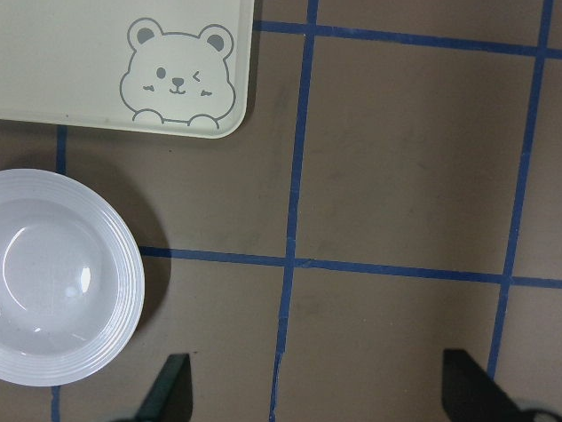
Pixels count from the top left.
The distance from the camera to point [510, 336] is 455 mm.
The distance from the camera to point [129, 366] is 456 mm.
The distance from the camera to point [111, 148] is 425 mm.
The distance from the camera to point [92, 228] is 408 mm.
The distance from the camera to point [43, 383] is 425 mm.
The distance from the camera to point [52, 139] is 423 mm.
